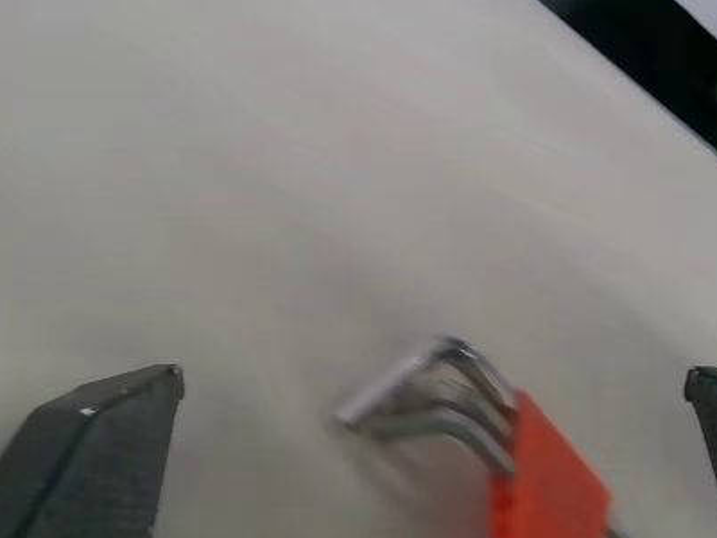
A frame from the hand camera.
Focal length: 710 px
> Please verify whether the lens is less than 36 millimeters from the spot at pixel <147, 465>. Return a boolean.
False
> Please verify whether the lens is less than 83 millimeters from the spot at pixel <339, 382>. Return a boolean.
False
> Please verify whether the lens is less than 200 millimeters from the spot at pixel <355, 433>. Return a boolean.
True
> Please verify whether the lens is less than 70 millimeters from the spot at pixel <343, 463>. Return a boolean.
False
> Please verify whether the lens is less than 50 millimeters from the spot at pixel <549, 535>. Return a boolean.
False
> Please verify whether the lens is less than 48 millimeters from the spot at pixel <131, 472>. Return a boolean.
False
